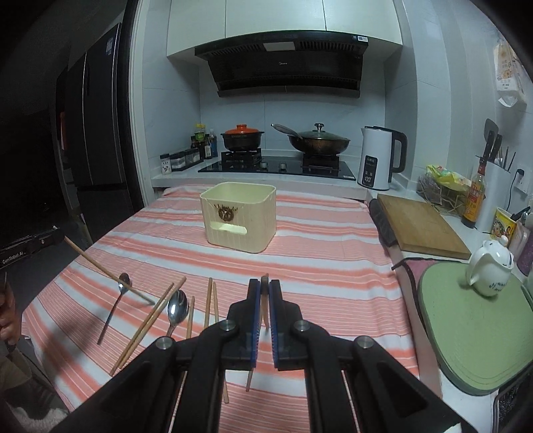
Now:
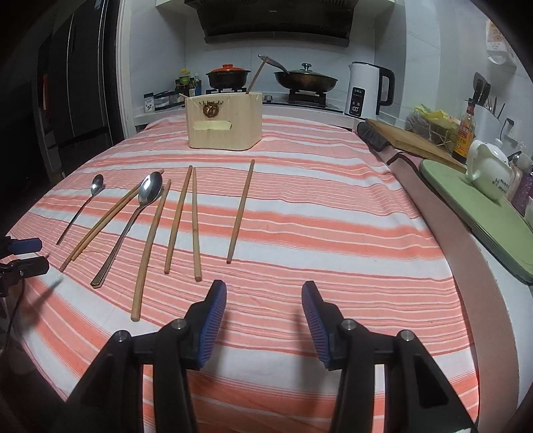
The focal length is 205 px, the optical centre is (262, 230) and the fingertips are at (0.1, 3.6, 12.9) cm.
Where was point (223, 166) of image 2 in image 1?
[240, 281]
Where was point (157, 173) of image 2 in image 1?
[180, 293]
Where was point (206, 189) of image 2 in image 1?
[226, 311]
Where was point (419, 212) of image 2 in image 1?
[410, 328]
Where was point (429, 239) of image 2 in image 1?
[411, 359]
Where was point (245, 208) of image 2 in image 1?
[260, 338]
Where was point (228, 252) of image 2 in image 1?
[246, 383]
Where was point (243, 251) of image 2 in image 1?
[257, 382]
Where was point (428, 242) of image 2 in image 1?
[409, 362]
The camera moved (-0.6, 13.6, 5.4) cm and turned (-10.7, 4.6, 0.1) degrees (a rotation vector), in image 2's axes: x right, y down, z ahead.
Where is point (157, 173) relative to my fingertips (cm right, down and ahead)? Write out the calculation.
Match in image 1: (180, 293)
Lens distortion: too large to triangulate
Depth by eye ≈ 27.5 cm
Right of the camera ≈ -16.1 cm
Down from the camera ≈ -8.6 cm
Offset = (right, down, depth) - fingertips = (-16.1, -8.6, 27.5) - (0.1, 3.6, 12.9) = (-16.2, -12.2, 14.6) cm
Is that point where the fingertips would close? no
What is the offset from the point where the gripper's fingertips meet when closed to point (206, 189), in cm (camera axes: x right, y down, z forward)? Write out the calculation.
Match in image 1: (226, 311)
Lens distortion: too large to triangulate
Depth by eye ≈ 28.5 cm
Right of the camera ≈ -8.2 cm
Down from the camera ≈ -5.9 cm
Offset = (right, down, depth) - fingertips = (-8.2, -5.9, 28.5) - (0.1, 3.6, 12.9) = (-8.3, -9.5, 15.6) cm
Is that point where the fingertips would close? no
